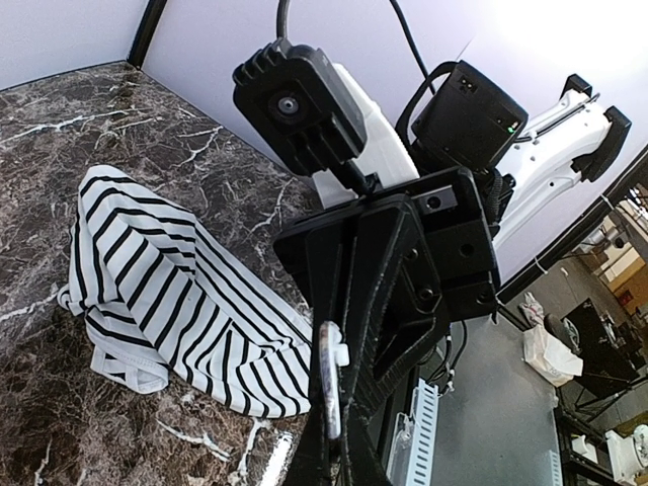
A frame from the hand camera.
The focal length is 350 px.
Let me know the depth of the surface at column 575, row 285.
Its depth is about 394.6 cm.
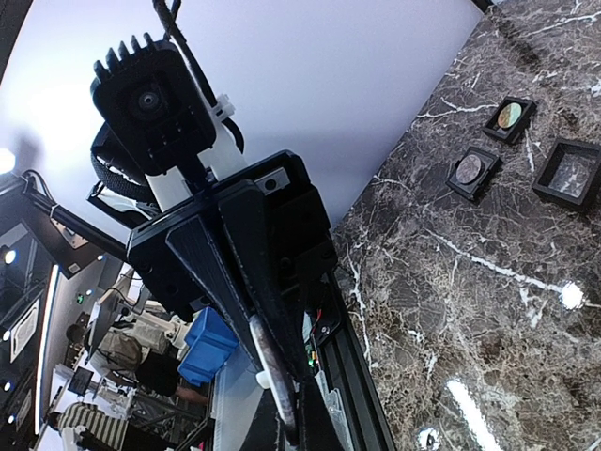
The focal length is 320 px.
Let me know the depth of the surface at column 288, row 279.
Its depth is about 15.6 cm.
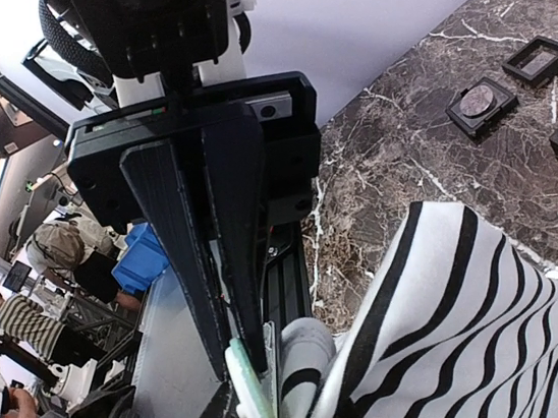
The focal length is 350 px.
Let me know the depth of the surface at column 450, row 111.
Its depth is about 36.6 cm.
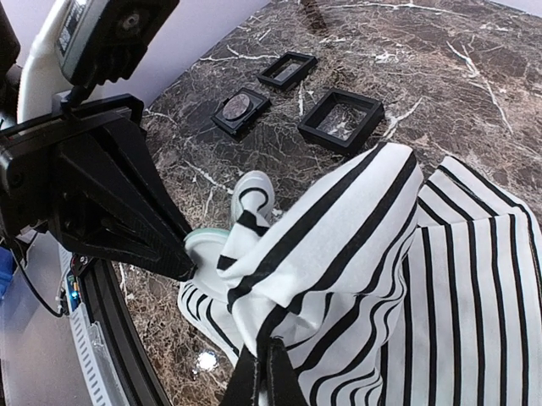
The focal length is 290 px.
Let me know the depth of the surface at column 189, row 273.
Its depth is about 12.1 cm.
